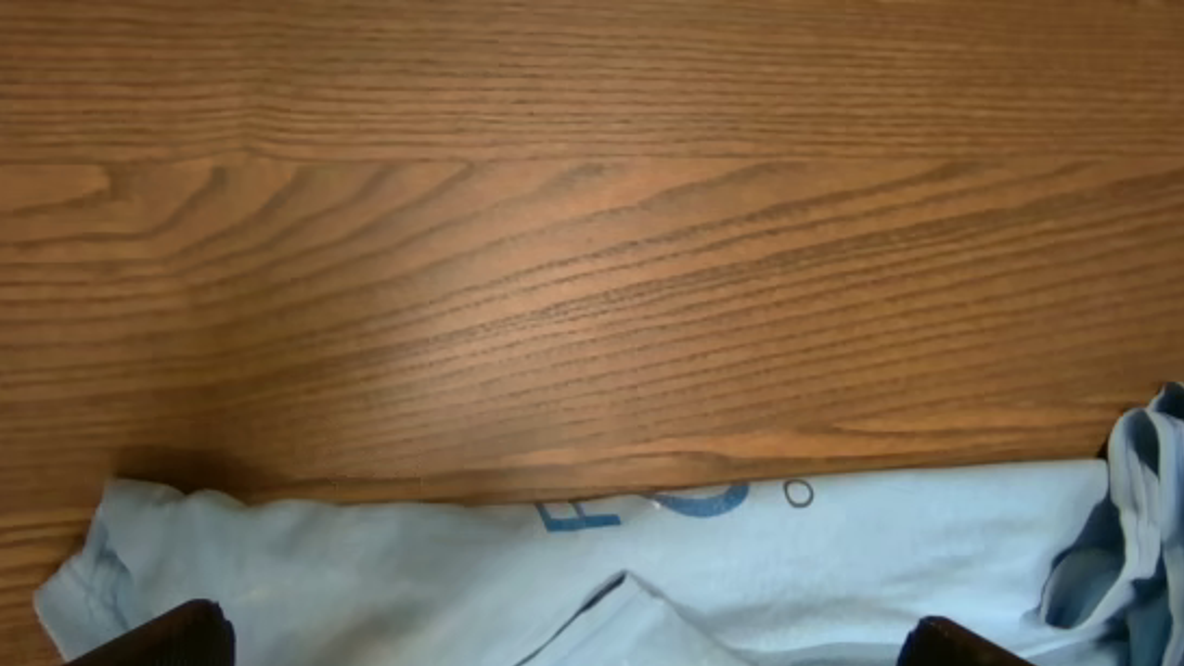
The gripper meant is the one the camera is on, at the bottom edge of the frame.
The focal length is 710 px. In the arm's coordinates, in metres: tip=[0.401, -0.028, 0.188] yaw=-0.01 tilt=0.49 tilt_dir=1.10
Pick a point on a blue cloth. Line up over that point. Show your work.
Blue cloth: pixel (1159, 571)
Going straight down, the gripper lands at: (456, 465)
Offset right in the image ≈ 0.352 m
Offset up in the image ≈ -0.058 m
Image right, in the arm's axes = (cos(yaw), sin(yaw)) = (cos(-0.01), sin(-0.01)) = (1.000, -0.010)
Image up, in the arm's axes = (-sin(yaw), cos(yaw)) = (0.010, 1.000)
Move = offset right * image right + offset up * image up = 0.352 * (1.000, -0.010) + (-0.058) * (0.010, 1.000) = (0.351, -0.062) m
New position = tip + move = (0.401, -0.028) + (0.351, -0.062) = (0.752, -0.090) m
Distance to move = sqrt(0.351^2 + (-0.062)^2) = 0.356 m
Lined up to begin with (within 0.02 m)? 0.356 >= 0.02, so no
